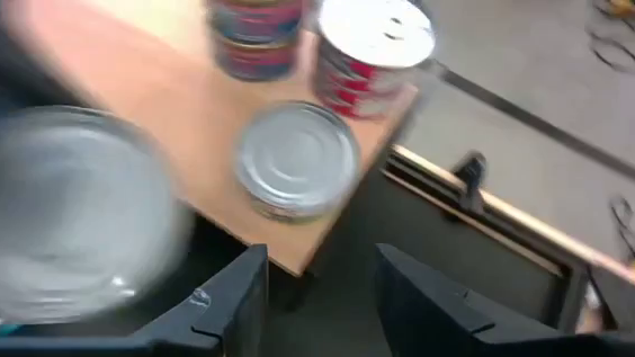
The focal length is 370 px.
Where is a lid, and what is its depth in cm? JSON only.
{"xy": [379, 32], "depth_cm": 25.9}
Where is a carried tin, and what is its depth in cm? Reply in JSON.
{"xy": [255, 23], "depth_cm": 25.0}
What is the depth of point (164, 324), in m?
0.062
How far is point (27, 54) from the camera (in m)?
0.152
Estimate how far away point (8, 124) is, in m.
0.149
